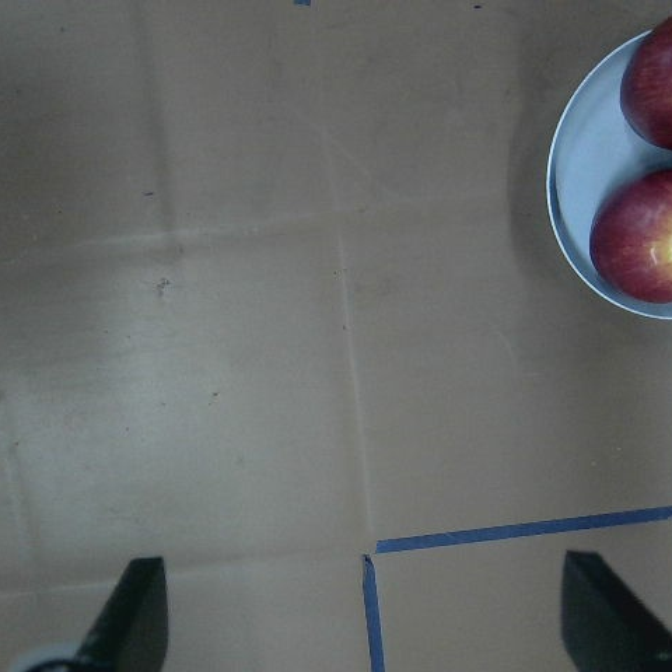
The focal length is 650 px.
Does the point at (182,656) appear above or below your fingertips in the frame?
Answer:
In the frame, the point at (182,656) is below the fingertips.
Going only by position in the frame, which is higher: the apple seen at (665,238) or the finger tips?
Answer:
In the frame, the apple seen at (665,238) appears higher than the finger tips.
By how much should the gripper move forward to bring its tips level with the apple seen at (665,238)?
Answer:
Looks like 9 inches.
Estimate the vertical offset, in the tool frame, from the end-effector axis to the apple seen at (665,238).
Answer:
You'd move 4 inches up.
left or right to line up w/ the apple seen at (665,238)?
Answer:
Easy: right.
